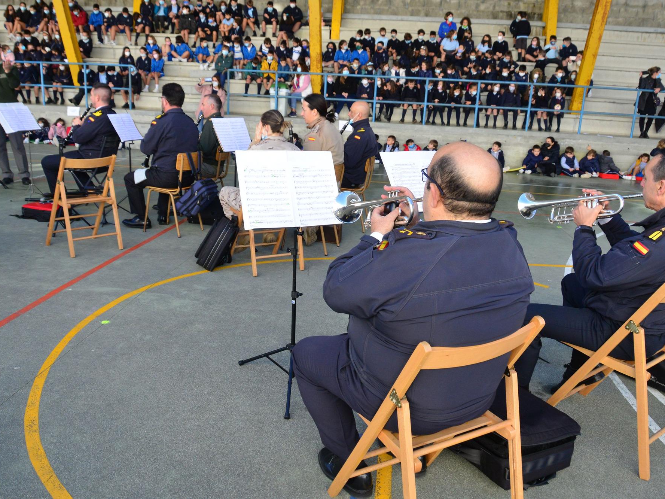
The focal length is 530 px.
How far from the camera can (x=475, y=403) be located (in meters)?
2.07

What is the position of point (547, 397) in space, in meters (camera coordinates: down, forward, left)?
(0.89, 3.21, -1.30)

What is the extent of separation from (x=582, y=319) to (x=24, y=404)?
3.00m

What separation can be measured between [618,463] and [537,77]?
12.8m

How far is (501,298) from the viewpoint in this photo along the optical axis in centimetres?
189

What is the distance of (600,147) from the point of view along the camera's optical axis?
12.5 meters

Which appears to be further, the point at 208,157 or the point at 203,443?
the point at 208,157

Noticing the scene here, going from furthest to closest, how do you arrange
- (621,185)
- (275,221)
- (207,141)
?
(621,185) → (207,141) → (275,221)

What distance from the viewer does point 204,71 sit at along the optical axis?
16.0 meters

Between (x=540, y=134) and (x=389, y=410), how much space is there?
1224cm

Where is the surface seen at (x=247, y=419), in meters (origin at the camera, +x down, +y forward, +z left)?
(0.90, 2.83, 0.45)

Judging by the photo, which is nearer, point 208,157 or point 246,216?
point 246,216

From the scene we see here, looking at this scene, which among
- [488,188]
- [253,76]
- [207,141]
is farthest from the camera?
[253,76]

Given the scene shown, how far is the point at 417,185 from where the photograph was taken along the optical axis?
419 cm

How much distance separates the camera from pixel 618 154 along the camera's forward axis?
12472 mm

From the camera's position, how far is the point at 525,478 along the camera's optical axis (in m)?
2.39

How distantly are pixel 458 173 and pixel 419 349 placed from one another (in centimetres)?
64

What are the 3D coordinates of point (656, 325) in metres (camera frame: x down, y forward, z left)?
(0.39, 2.75, -1.68)

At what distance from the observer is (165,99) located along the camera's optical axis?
596 centimetres

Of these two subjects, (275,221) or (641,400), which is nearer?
(641,400)

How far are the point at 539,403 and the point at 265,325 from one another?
77.4 inches

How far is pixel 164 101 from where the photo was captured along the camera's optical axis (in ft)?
19.6

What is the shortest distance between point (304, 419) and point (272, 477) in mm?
474
